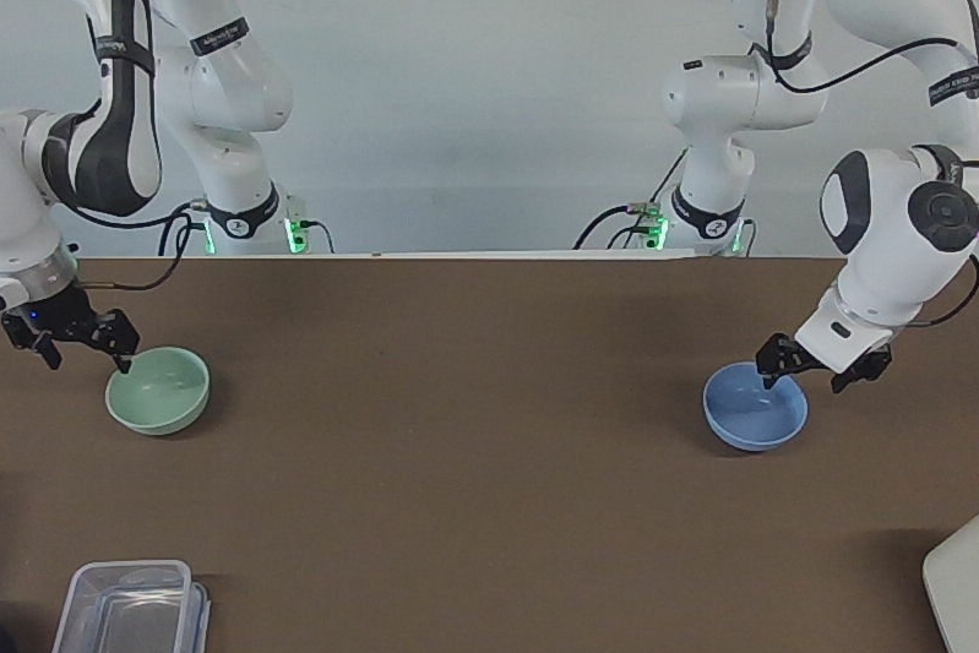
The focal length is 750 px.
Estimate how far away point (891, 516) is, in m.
0.985
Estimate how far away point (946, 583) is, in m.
0.874
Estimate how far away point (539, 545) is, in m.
0.952
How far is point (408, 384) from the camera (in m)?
1.098
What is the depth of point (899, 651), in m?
0.880
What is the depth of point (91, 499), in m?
0.975
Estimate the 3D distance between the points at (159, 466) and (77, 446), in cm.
12.1
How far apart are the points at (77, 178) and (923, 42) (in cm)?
88.5
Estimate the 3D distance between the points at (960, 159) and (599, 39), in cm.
102.4
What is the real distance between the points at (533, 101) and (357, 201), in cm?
51.4
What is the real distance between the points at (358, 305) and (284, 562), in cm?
43.5
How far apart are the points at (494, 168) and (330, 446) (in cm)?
107.1
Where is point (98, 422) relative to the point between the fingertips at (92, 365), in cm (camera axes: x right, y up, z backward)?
-1.9, -7.5, -5.3
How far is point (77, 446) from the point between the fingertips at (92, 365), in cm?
12.1
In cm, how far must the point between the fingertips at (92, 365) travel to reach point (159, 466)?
15.7
